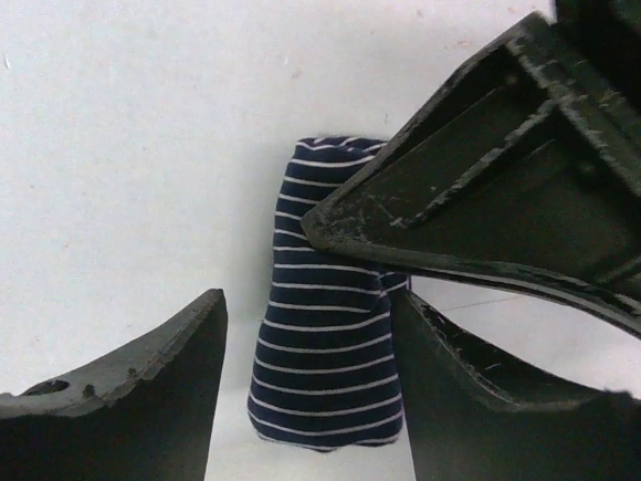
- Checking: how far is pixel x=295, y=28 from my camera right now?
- About 17.8 cm.
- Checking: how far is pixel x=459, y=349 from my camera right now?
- About 9.5 cm.
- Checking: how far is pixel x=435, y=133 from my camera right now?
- About 13.6 cm.
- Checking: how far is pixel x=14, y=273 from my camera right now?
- About 13.9 cm.
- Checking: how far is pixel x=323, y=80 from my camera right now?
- About 18.7 cm.
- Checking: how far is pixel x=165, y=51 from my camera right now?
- About 15.4 cm.
